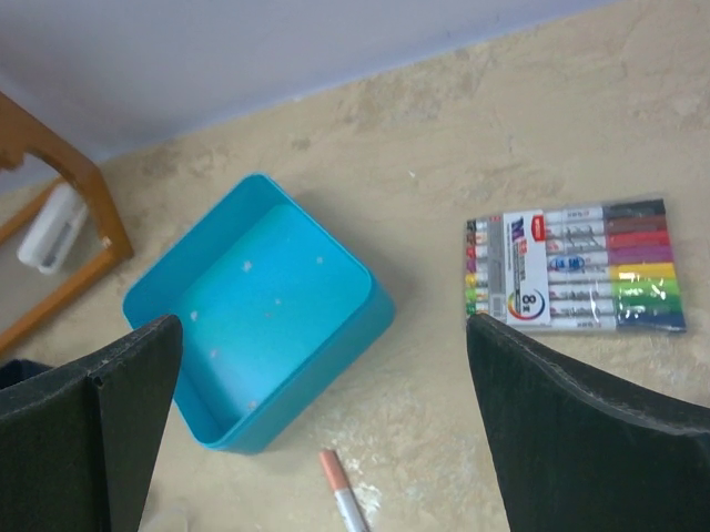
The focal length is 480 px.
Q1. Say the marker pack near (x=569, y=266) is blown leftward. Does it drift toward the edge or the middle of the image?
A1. the middle

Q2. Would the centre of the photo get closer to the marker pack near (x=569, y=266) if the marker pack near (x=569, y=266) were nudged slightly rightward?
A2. no

